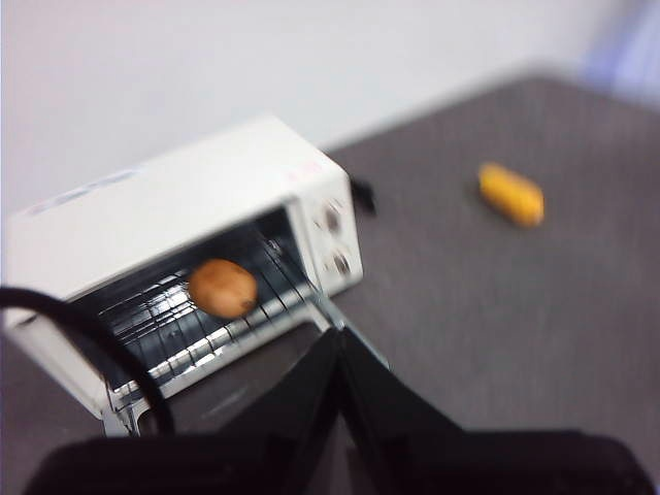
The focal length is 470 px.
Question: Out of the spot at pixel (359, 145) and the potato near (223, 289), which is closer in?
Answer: The potato near (223, 289).

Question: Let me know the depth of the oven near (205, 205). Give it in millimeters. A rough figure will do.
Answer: 509mm.

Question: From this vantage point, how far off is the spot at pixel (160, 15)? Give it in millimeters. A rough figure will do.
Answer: 723mm.

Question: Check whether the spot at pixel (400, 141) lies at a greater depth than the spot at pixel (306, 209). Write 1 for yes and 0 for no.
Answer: 1

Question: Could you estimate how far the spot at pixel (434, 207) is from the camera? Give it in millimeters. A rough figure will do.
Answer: 763mm.

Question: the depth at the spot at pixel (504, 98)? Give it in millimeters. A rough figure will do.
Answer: 1012mm.

